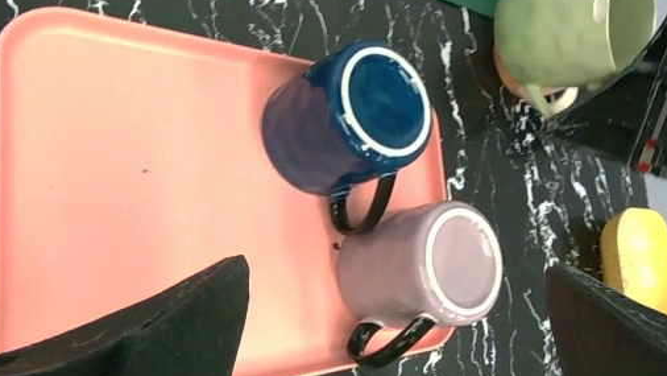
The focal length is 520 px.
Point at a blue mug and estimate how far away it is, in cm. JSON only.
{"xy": [344, 124], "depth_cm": 29.4}
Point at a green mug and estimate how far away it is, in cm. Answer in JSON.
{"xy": [576, 19], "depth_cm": 32.6}
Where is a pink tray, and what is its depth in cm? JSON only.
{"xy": [136, 177], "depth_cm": 29.5}
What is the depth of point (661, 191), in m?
0.762
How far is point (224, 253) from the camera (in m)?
0.321
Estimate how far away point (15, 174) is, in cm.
25.7
